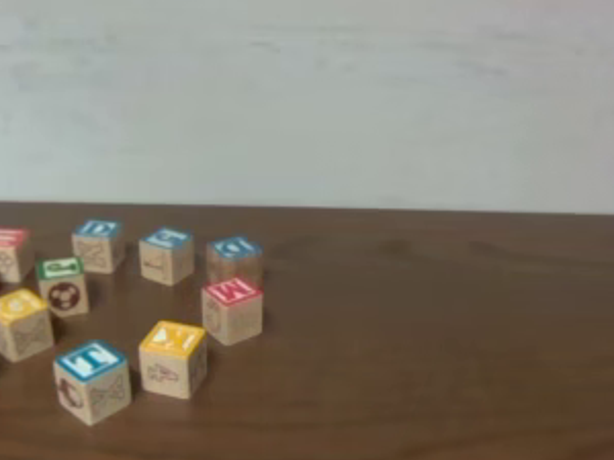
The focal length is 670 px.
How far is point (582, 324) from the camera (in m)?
0.447
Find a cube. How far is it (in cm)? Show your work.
Pixel: (91, 373)
Endpoints: (77, 348), (110, 414)
Size in pixels = sqrt((110 - 77)**2 + (414 - 348)**2) = 74 px
Real size ~ 4.0 cm
Depth = focal length * real size / size in pixels = 670 * 4.0 / 74 = 36.2 cm
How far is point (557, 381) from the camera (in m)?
0.392
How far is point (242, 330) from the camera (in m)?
0.424
